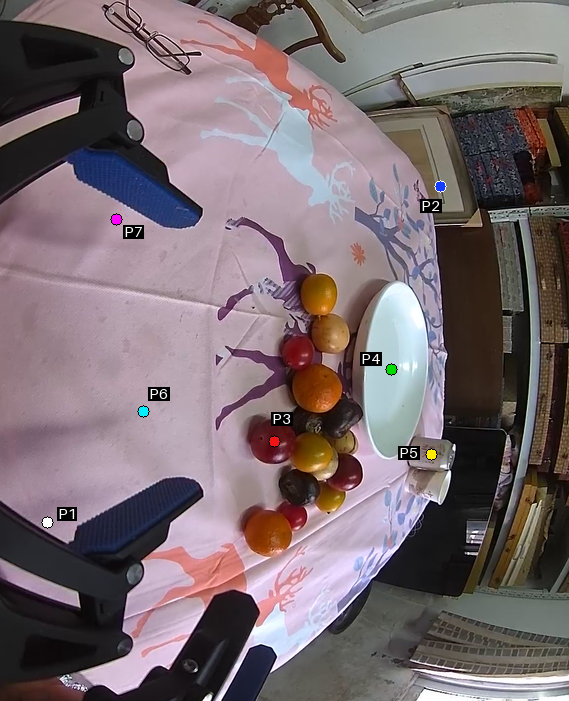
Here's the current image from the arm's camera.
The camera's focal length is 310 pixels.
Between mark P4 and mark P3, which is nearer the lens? mark P3
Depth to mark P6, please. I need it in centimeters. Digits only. 18.4
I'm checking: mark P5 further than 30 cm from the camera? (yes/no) yes
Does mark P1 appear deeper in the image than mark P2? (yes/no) no
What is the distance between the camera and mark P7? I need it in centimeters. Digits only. 16.4
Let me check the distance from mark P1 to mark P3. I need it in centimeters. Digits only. 18.4
